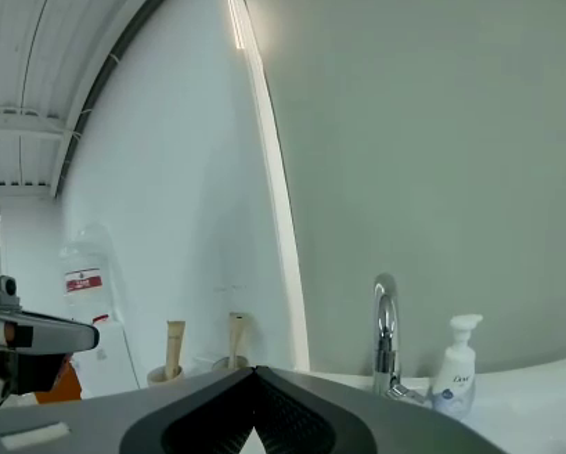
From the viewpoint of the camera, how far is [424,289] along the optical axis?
415 millimetres

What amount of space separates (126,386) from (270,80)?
1583 mm

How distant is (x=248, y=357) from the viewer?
1.440 feet

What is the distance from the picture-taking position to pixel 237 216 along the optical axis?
0.48 meters

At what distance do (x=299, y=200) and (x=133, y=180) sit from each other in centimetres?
73.4

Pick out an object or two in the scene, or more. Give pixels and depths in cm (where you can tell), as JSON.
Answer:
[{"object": "red-and-white sign", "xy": [86, 281], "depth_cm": 78.5}, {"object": "faucet", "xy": [385, 328], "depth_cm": 17.0}, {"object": "pump bottle", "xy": [454, 367]}]

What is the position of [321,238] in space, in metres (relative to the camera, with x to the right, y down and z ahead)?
(0.101, 0.029, 0.544)

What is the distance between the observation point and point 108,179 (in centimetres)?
97.8

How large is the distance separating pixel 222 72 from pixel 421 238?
677mm

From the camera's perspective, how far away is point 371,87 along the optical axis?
50.4cm

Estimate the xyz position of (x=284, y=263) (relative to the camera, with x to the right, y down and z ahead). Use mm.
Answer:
(5, 99, 560)

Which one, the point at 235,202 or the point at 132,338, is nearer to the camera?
the point at 235,202

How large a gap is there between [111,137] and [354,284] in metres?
1.49

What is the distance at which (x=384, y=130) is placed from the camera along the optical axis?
0.49 metres

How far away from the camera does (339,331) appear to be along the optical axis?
0.49m

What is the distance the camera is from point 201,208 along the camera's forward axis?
0.55 meters

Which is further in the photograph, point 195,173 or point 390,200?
point 195,173

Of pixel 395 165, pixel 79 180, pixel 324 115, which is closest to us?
pixel 395 165
